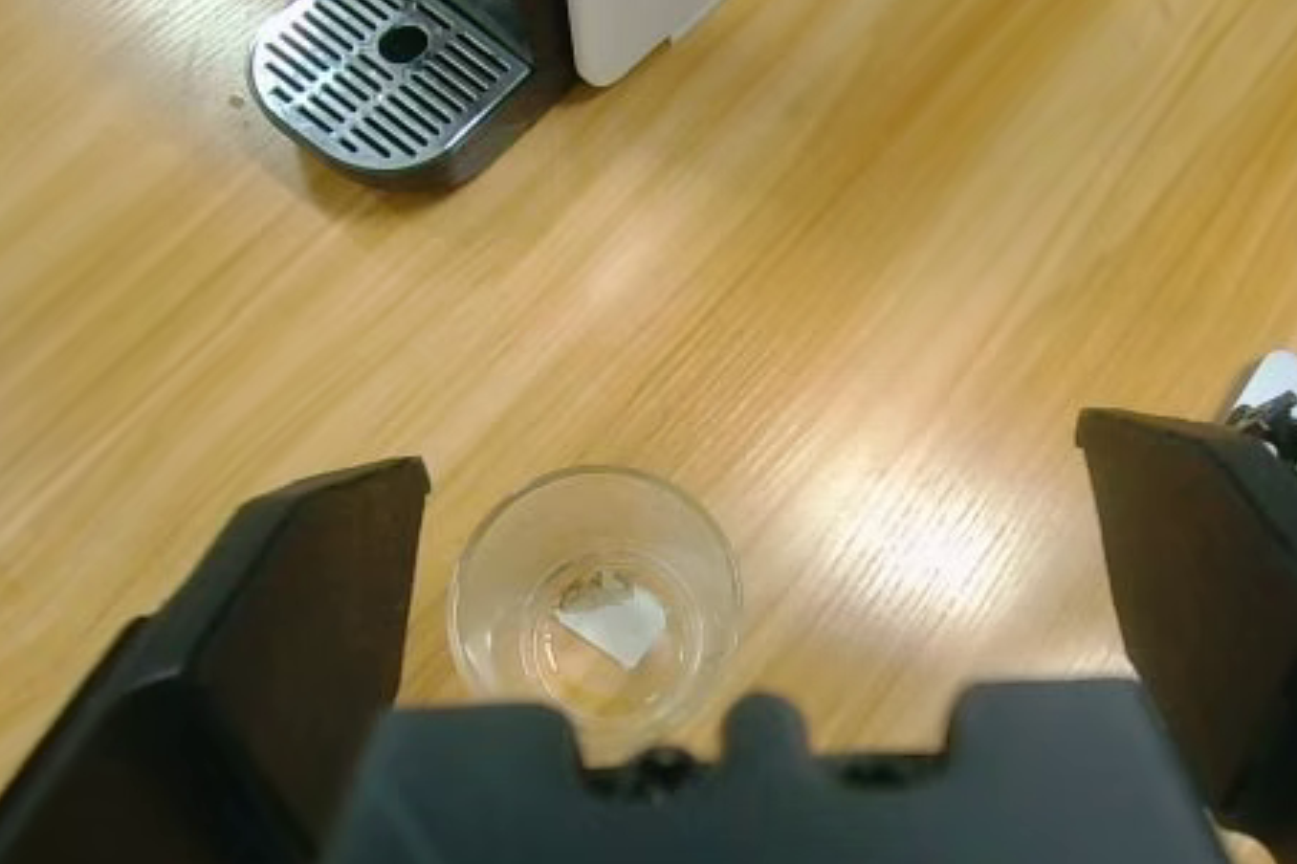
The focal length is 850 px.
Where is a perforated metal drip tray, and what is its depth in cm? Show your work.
Position in the image: (371, 73)
Opposite edges: (285, 9), (469, 142)
Size in pixels = sqrt((469 - 285)**2 + (142 - 9)**2) = 227 px
Real size ~ 8.5 cm
Depth = focal length * real size / size in pixels = 850 * 8.5 / 227 = 31.8 cm
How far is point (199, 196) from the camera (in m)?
0.313
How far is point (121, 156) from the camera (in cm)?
31.3
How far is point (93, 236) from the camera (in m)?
0.304
